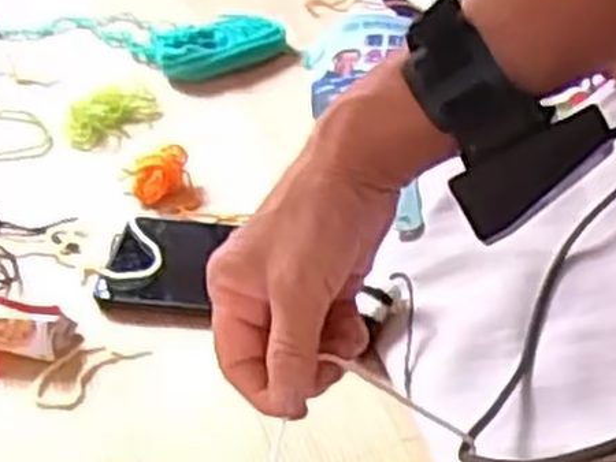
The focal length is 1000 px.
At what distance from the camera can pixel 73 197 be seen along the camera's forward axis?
0.719 m

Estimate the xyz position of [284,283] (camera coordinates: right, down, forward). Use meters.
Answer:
(-0.009, 0.021, 0.411)

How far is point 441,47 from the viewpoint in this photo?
0.397m

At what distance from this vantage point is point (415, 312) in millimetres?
599

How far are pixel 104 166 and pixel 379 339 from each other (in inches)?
10.48

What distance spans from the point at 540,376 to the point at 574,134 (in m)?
0.190

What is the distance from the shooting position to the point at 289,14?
888 mm

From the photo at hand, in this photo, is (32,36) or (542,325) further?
(32,36)

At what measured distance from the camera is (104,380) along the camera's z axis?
0.598 m

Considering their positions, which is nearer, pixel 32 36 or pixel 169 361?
pixel 169 361

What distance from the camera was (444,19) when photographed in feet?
1.291

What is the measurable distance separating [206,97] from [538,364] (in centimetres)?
37.2

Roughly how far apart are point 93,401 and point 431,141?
0.898ft

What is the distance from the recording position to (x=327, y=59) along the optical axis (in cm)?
83.3

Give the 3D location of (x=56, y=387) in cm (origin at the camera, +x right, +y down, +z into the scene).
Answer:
(-14.4, 9.1, 59.6)

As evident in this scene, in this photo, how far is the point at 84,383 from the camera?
1.964 feet

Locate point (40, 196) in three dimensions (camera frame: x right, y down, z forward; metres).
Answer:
(-0.185, -0.024, 0.723)

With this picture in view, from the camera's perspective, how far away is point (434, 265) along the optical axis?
0.623 m

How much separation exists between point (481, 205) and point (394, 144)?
0.044 metres

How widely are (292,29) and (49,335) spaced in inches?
15.07
